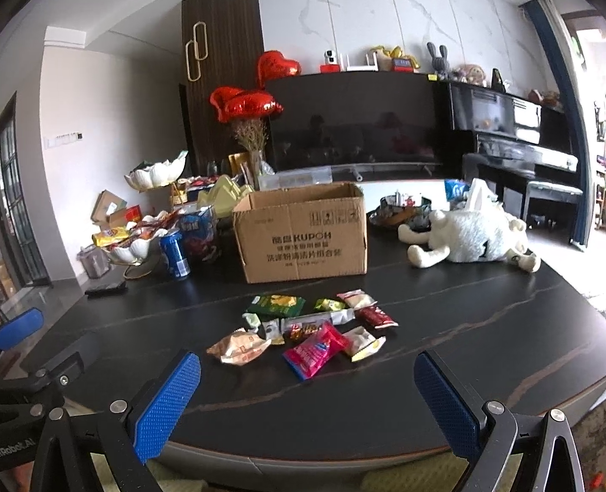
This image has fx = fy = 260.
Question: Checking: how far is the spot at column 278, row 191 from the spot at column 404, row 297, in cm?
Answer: 34.6 centimetres

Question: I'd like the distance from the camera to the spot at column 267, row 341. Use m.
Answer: 0.314 metres

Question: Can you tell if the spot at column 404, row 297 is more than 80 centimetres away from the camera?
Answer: Nope

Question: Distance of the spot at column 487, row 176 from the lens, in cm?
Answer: 168.4 centimetres

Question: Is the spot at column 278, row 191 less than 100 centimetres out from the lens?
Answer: Yep

